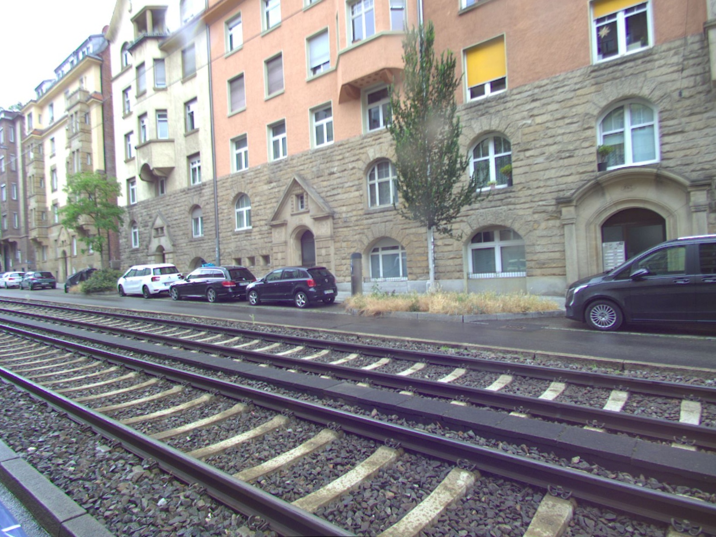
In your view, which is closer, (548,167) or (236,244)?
(548,167)

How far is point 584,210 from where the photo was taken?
14.2m

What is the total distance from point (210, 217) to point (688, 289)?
75.8 feet

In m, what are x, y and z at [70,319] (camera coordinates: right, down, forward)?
(-9.84, 1.69, 14.66)

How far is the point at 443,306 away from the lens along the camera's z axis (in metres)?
12.2

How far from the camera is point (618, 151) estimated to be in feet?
47.1

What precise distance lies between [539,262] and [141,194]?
1078 inches

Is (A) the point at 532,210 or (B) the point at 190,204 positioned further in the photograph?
(B) the point at 190,204

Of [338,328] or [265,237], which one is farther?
[265,237]

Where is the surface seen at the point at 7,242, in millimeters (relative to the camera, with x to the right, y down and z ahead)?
(-41537, -2950, 50324)

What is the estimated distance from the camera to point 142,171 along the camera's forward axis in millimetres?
29418

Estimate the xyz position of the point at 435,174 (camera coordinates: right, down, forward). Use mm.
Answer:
(2247, -2652, 13185)

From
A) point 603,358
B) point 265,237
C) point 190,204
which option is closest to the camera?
point 603,358

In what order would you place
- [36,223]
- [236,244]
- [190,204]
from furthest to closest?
[36,223] → [190,204] → [236,244]

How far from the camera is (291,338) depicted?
29.2ft

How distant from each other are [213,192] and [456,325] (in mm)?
19063

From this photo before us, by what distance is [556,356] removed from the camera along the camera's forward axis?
1463cm

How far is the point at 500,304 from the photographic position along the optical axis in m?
12.0

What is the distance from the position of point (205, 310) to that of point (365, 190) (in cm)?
835

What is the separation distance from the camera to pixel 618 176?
44.7 ft

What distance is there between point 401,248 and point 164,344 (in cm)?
1168

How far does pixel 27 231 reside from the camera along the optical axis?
47.6 m

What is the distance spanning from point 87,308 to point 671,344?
18231 millimetres
